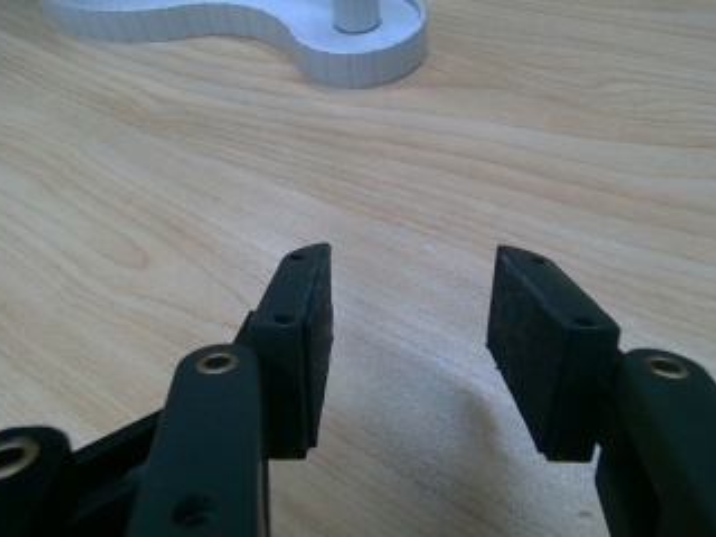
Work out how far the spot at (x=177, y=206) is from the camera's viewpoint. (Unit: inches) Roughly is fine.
That's 7 inches.

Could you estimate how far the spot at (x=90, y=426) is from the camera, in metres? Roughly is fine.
Approximately 0.12 metres.

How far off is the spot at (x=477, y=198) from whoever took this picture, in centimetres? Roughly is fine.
Approximately 16 centimetres.

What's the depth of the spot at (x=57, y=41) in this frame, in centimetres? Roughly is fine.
It's 24 centimetres away.

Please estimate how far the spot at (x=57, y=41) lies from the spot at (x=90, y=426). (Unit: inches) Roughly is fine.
About 8 inches, straight-line.

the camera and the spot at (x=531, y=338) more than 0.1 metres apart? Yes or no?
No

